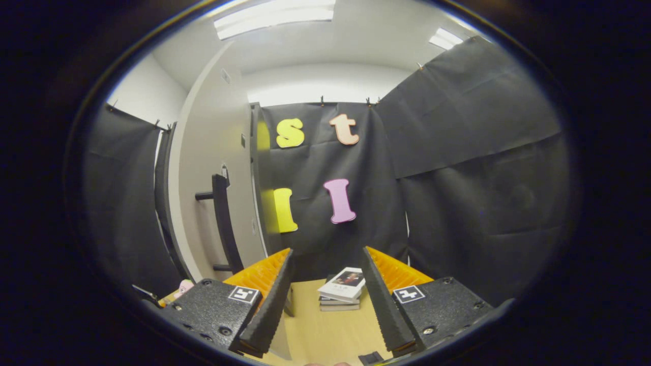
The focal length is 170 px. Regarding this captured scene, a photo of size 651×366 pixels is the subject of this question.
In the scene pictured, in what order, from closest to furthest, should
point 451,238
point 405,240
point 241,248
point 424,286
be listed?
point 424,286 → point 241,248 → point 451,238 → point 405,240

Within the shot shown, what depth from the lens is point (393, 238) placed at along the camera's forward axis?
88.6 centimetres

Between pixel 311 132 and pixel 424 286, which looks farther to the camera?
pixel 311 132

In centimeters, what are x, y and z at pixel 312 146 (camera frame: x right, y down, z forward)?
(-9.5, -29.2, 100.9)

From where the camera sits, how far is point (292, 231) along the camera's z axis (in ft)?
2.999

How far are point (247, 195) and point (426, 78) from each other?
988 mm

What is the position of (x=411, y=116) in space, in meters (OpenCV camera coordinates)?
(0.468, -0.443, 0.733)

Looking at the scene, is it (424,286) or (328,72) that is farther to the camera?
(328,72)

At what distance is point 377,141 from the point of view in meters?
0.987

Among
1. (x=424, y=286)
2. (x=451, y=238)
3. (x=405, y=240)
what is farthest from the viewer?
(x=405, y=240)

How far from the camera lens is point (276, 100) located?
108.1cm

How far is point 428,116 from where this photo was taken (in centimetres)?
62.4

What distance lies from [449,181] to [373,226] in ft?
1.729

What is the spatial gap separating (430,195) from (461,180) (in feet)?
0.685

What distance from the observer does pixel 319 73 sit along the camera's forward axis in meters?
1.156

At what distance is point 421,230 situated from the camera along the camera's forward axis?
764 millimetres

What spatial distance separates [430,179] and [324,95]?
102.8cm

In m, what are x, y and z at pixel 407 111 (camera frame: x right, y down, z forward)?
(0.458, -0.485, 0.751)

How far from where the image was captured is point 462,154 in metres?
0.496

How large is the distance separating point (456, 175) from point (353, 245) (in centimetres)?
71.1

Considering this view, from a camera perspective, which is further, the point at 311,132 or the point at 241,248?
the point at 311,132

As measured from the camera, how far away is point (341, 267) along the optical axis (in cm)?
89.2

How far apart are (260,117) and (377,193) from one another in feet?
2.500
